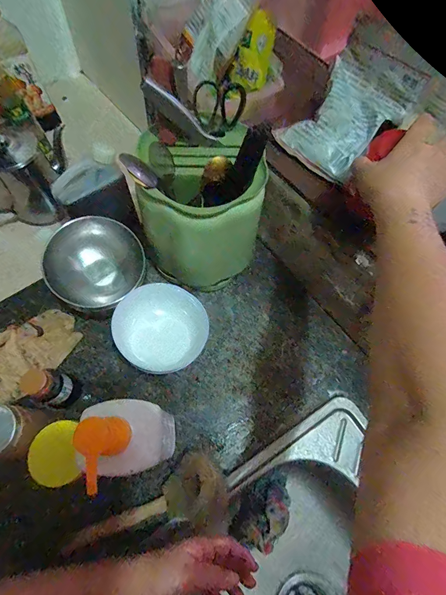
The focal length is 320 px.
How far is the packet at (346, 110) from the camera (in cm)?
49.2
